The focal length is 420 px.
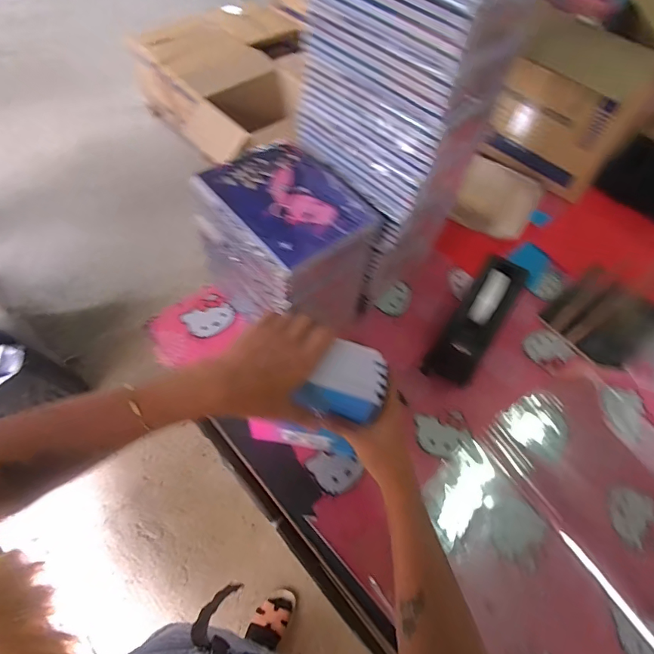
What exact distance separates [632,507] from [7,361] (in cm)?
153.1

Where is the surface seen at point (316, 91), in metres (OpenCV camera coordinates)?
(-0.013, -0.298, 0.534)

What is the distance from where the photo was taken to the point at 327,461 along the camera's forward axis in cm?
58.9

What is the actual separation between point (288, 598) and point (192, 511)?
404 millimetres

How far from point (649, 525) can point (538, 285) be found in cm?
39.8

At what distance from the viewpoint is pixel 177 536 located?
4.395 ft

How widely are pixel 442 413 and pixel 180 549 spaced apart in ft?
3.563

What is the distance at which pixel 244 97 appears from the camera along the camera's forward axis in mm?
1971

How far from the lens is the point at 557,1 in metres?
1.008

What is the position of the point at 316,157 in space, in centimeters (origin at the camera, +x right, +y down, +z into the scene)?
(-1.4, -23.4, 58.3)

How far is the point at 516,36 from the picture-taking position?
457 millimetres

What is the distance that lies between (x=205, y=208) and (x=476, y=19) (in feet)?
1.166

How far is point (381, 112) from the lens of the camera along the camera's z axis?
49.4 centimetres

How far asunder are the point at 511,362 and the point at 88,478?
1.389 metres

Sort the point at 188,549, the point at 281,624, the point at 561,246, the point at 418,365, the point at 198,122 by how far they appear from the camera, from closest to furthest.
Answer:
1. the point at 418,365
2. the point at 561,246
3. the point at 281,624
4. the point at 188,549
5. the point at 198,122

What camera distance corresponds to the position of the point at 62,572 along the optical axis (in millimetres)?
1321

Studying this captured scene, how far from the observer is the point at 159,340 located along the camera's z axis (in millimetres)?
679

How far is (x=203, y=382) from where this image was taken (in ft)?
1.215

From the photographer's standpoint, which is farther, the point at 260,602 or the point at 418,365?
the point at 260,602

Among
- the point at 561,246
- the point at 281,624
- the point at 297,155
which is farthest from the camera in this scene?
the point at 281,624

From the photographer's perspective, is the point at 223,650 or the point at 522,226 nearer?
the point at 223,650

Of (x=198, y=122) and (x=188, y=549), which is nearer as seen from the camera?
(x=188, y=549)

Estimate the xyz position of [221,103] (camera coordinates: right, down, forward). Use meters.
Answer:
(-0.502, -1.066, 2.008)
